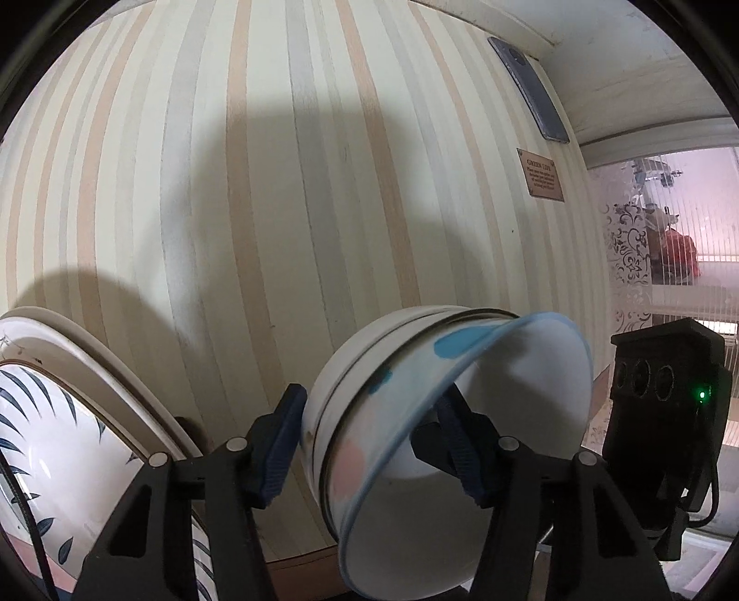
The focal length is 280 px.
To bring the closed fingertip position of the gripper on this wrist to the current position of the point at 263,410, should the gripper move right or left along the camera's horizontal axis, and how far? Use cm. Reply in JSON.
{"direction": "left", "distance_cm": 5.5}

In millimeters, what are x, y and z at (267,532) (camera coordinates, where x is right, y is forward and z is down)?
(-67, 133, 139)

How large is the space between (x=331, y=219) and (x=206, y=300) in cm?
7.6

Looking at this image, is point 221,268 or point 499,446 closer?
point 499,446

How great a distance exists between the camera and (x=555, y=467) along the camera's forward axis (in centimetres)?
6.2

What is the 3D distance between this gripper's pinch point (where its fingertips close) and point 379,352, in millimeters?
50

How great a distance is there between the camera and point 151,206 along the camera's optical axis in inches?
4.01

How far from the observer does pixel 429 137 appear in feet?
0.53

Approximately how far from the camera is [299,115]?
0.13 m

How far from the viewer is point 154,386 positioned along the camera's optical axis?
0.354 feet

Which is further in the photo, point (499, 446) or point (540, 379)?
point (540, 379)

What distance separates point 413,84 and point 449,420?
21.5 centimetres

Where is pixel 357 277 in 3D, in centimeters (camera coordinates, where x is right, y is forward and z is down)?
(-0.7, 14.9, -2.0)

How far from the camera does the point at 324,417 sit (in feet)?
0.28

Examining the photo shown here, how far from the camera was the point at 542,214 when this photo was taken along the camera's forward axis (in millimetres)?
215

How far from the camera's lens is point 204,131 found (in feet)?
0.35

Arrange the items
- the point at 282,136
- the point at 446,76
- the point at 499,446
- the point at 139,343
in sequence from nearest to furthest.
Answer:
1. the point at 499,446
2. the point at 139,343
3. the point at 282,136
4. the point at 446,76

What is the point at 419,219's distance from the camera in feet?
0.53

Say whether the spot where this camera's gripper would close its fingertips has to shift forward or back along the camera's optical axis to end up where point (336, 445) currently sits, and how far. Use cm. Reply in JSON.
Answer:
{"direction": "back", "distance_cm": 5.5}

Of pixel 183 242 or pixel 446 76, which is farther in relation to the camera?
pixel 446 76

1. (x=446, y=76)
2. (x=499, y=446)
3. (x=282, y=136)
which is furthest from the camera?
(x=446, y=76)

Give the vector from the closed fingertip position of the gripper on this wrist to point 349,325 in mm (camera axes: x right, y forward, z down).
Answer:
(-11, 18, -29)

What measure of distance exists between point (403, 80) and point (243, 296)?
0.18 m

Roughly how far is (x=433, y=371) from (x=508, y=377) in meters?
0.08

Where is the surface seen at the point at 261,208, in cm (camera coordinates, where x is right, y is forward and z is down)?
(-5.5, 12.6, -5.3)

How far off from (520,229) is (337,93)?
17.1 cm

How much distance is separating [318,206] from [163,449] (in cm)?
13.5
